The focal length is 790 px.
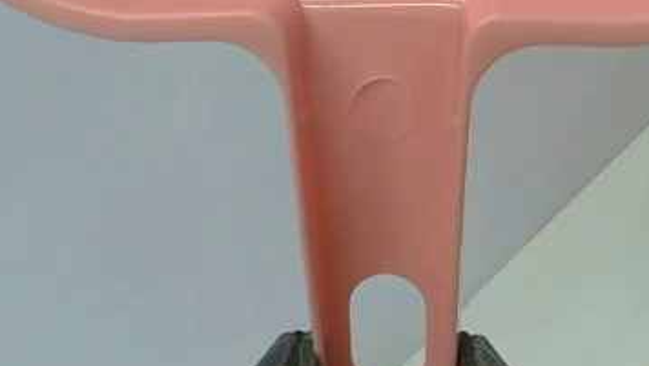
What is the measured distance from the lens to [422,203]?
0.118 metres

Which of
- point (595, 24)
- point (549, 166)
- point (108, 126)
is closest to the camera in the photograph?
point (595, 24)

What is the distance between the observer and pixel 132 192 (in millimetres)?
489

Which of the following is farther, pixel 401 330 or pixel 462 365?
pixel 401 330

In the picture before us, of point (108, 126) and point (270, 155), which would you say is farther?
point (270, 155)

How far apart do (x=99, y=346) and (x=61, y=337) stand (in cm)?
2.6

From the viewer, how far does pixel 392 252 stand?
12.1 cm

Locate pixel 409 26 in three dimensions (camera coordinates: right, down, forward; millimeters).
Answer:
(12, -21, 109)

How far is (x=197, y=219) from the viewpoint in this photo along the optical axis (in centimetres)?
51.2

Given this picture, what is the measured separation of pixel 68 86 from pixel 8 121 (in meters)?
0.037

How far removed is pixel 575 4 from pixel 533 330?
1.751 feet

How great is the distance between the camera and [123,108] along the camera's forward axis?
18.30 inches

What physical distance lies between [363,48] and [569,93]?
0.520 metres

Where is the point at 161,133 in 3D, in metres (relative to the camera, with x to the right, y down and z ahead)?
(-0.094, -0.028, 0.479)

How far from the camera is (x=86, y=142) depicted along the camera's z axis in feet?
1.530

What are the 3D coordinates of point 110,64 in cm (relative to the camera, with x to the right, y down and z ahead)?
(-11.6, -6.4, 45.3)

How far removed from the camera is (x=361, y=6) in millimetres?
109

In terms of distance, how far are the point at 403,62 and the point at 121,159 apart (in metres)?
0.389

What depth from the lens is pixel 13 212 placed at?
46.9 cm

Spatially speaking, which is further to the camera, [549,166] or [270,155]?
[549,166]

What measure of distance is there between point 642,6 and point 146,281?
0.450 m

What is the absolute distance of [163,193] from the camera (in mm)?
497

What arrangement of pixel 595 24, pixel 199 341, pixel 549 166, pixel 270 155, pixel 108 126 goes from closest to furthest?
pixel 595 24, pixel 108 126, pixel 270 155, pixel 199 341, pixel 549 166
